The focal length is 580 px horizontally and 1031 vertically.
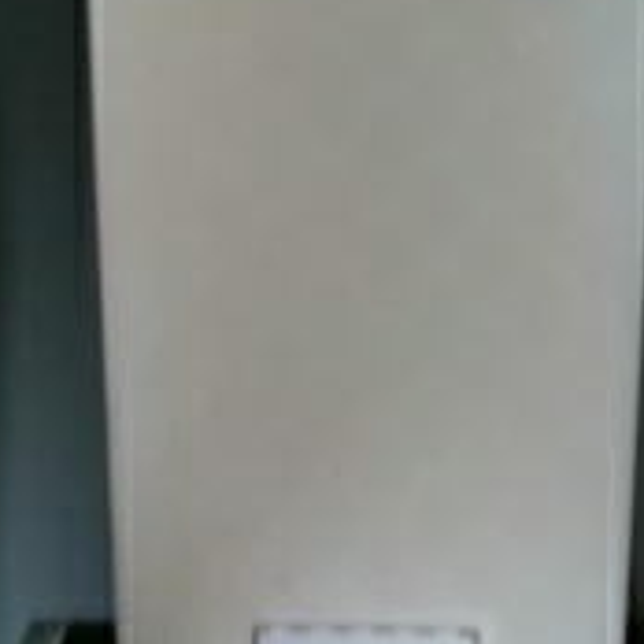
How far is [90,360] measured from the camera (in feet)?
0.852

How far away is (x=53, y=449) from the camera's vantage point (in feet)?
0.856

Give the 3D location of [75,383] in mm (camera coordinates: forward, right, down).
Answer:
(260, -110, 15)

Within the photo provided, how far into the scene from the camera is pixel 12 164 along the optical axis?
245 millimetres

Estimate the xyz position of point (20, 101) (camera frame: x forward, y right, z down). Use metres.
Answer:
(0.242, -0.124, -0.051)

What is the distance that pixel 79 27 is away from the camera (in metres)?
0.242

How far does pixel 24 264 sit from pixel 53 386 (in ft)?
0.105

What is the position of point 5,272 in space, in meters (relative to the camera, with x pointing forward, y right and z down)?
(0.250, -0.135, -0.012)

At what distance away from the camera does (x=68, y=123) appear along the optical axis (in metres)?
0.245

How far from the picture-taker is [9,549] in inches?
10.29

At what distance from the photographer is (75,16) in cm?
24.2

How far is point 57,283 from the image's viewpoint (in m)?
0.253

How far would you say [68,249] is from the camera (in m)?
0.252
